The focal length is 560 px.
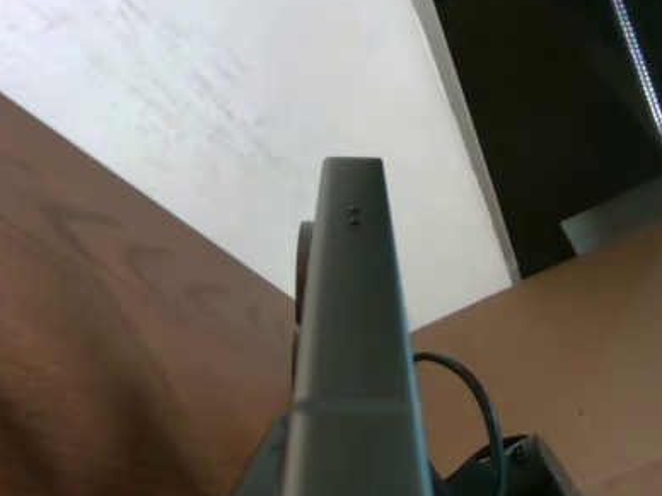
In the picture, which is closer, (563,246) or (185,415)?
(185,415)

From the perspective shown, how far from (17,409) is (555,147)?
801mm

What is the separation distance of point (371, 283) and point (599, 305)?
3.659 ft

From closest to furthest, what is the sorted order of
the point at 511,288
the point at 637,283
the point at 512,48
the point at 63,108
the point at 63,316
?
the point at 63,316 < the point at 63,108 < the point at 512,48 < the point at 637,283 < the point at 511,288

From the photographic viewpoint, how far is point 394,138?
70.4 cm

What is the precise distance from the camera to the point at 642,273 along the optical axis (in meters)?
1.059

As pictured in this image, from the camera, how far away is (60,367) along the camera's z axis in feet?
1.369

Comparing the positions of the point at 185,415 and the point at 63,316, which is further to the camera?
the point at 185,415

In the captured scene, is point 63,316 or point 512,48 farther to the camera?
point 512,48

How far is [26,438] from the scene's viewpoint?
1.194ft

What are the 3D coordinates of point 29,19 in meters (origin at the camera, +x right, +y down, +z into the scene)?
(-0.239, -0.182, 0.448)

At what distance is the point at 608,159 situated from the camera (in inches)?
37.61

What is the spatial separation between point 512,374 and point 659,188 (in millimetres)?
491

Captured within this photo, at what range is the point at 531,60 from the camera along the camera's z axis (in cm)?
69.3

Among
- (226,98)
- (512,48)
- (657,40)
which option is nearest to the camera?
(226,98)

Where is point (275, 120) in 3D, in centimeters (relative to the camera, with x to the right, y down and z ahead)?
(-6.0, -14.1, 61.4)

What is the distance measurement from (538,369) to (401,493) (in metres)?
1.104

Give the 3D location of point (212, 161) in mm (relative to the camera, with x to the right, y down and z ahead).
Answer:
(-134, -99, 637)

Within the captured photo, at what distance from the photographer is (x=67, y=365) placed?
423mm

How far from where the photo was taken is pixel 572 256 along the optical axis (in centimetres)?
113.4

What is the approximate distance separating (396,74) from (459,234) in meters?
0.418

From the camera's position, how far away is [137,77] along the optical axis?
0.519 metres

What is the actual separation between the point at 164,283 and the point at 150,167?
12.9 cm
